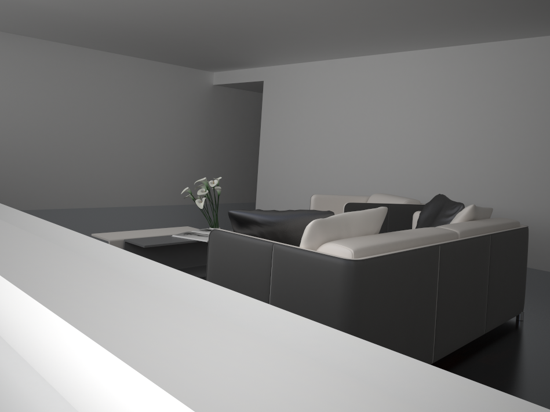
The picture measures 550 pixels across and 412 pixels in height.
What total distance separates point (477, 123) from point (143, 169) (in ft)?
17.7

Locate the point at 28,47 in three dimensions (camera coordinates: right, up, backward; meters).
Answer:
(-3.54, 2.28, -7.10)

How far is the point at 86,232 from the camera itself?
19.6 feet

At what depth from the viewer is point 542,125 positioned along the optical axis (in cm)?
541

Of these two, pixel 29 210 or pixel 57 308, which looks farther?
pixel 29 210

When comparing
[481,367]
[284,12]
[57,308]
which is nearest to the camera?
[57,308]

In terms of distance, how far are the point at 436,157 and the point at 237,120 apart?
15.5 ft

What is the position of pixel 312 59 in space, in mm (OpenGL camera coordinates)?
(571, 2208, -7529)

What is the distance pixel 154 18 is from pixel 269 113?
10.2 feet

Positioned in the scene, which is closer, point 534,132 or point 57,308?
point 57,308

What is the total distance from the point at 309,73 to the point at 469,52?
254 cm

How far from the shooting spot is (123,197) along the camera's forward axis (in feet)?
27.8

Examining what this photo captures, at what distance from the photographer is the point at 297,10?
4.90m

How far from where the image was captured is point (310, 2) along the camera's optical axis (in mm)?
4601

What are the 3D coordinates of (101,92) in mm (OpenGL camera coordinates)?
(-2760, 1807, -7960)

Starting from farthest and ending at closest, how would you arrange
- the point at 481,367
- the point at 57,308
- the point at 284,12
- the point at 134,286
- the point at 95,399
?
the point at 284,12 → the point at 481,367 → the point at 134,286 → the point at 57,308 → the point at 95,399

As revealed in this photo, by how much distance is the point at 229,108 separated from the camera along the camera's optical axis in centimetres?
980

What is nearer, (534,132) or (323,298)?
(323,298)

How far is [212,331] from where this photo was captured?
43 cm

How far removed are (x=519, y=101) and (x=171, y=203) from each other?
5909 millimetres

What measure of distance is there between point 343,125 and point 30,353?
7.04 m

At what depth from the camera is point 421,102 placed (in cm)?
641

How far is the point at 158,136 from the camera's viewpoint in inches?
346
